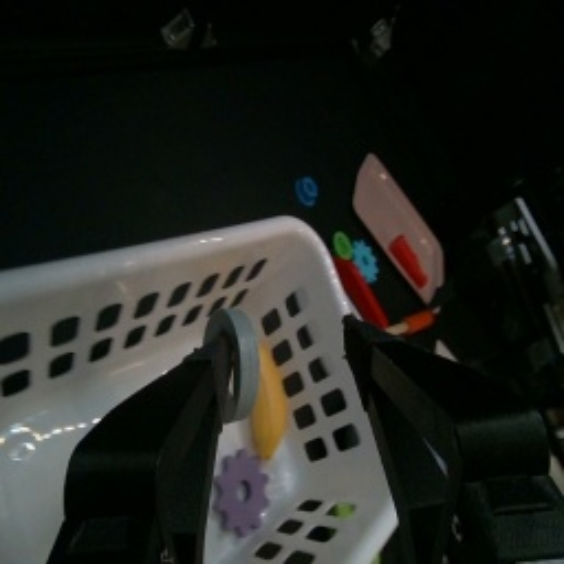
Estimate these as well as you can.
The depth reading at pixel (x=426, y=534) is 99mm.
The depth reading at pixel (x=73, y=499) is 68mm.
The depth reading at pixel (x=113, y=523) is 68mm.
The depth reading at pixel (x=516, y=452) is 72mm.
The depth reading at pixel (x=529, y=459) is 72mm.
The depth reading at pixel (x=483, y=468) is 72mm.
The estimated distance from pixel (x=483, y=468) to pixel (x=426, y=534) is 37mm.
